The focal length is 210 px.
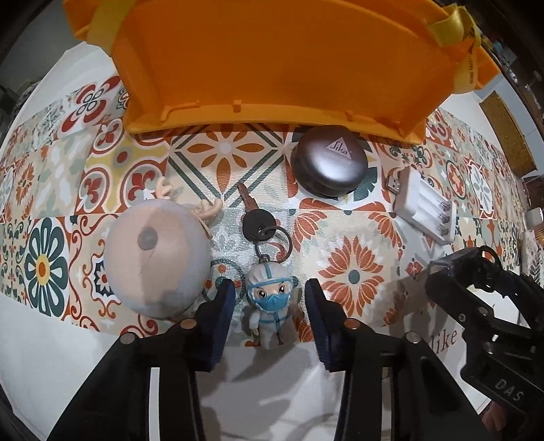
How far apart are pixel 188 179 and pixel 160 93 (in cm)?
7.3

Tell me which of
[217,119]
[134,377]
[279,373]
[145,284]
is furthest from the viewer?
[217,119]

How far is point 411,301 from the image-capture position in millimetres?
142

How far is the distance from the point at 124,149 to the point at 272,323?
0.179 metres

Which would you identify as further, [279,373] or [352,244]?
[352,244]

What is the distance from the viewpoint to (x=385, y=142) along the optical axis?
0.597ft

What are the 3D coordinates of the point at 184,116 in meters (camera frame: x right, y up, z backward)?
(-0.067, 0.081, -0.139)

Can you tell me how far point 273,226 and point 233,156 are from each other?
0.063 m

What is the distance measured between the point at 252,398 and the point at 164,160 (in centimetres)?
18.9

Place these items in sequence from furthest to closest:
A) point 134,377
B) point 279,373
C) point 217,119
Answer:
point 217,119 > point 279,373 > point 134,377

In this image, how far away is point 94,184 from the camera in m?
0.131

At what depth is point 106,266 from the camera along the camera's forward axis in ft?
0.314

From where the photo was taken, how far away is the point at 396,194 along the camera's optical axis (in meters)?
0.166

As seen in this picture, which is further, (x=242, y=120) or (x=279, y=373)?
(x=242, y=120)

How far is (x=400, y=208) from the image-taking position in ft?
0.500

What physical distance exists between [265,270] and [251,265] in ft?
0.084

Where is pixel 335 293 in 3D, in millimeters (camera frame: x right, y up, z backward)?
(44, -50, -136)

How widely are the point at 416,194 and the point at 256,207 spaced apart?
0.136 meters

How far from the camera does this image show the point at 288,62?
10.8 cm

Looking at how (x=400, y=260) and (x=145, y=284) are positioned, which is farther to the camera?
(x=400, y=260)

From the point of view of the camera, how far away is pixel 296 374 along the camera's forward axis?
0.385ft

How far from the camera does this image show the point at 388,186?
0.161 metres

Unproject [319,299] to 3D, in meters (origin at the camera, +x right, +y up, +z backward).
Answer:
(0.024, -0.039, -0.098)
